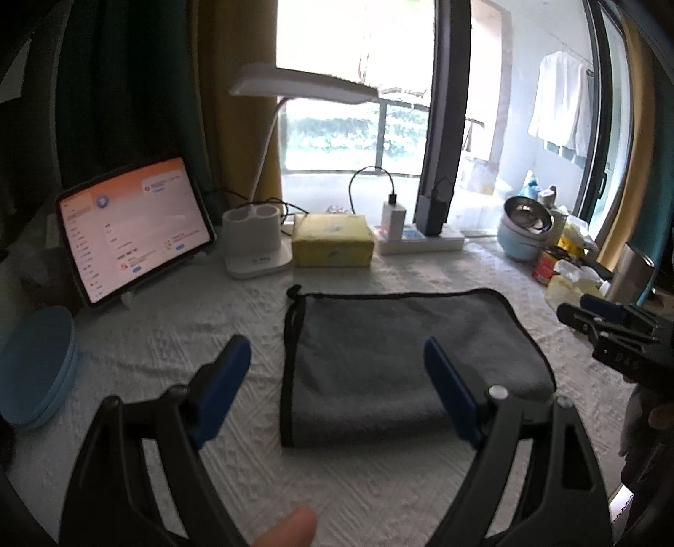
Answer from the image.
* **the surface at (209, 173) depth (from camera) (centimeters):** 39.9
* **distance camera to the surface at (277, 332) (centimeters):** 28.0
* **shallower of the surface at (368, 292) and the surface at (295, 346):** surface at (295, 346)
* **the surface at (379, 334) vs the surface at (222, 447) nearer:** surface at (222, 447)
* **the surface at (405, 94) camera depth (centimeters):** 50.2
